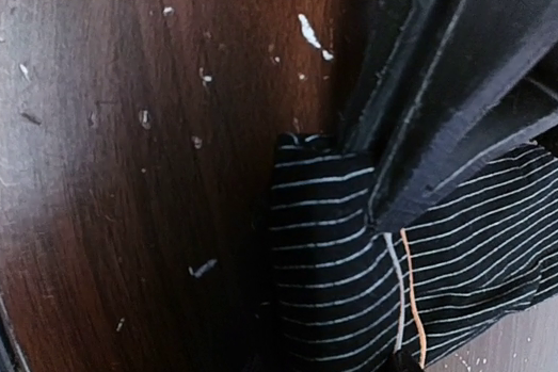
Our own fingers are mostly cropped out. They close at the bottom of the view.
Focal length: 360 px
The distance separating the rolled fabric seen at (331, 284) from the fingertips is 0.031 meters.
